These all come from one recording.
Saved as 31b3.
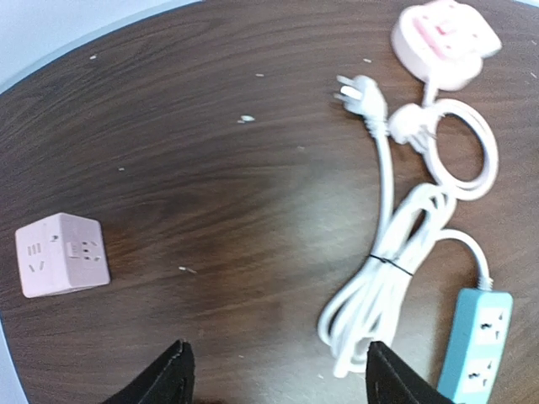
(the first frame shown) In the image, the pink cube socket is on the left.
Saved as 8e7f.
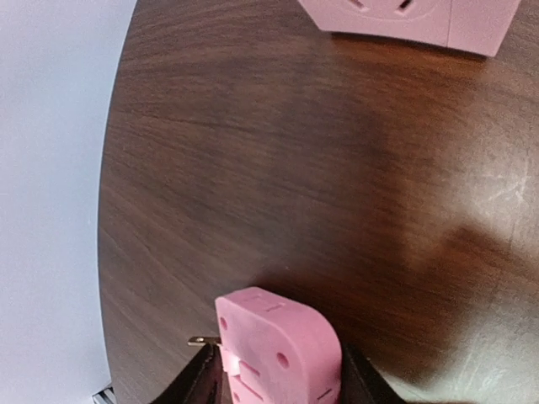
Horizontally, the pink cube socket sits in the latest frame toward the right.
